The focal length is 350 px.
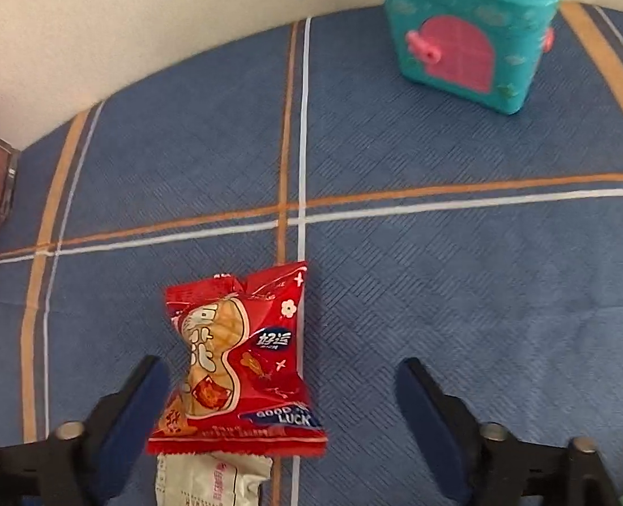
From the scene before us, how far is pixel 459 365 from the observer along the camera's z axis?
0.12 meters

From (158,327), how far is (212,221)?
0.211 feet

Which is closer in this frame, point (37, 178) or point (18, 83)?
point (18, 83)

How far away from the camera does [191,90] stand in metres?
0.22

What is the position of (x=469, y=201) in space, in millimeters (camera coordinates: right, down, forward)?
(69, -23, 141)

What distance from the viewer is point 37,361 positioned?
7.83 inches

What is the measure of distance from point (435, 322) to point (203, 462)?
0.12m

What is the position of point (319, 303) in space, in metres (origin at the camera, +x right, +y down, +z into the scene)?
(0.004, 0.022, 0.147)

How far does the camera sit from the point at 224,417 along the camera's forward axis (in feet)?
0.34

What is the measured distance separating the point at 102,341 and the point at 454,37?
0.815ft

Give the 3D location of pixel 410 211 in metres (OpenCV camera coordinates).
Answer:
(0.044, -0.018, 0.147)

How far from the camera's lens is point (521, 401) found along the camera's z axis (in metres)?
0.11

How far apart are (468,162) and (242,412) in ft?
0.46

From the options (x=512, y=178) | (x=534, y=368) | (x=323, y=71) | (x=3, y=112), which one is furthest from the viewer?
(x=3, y=112)

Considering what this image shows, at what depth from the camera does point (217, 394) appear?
0.10m

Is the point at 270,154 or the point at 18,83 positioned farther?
the point at 18,83

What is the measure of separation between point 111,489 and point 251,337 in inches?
2.73

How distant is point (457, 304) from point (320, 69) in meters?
0.15

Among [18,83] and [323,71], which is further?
[18,83]

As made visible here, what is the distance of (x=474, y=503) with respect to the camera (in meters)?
0.05

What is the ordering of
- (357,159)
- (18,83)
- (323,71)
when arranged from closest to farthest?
(357,159), (323,71), (18,83)

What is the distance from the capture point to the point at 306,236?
0.16 metres

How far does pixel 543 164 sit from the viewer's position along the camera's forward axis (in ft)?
0.44
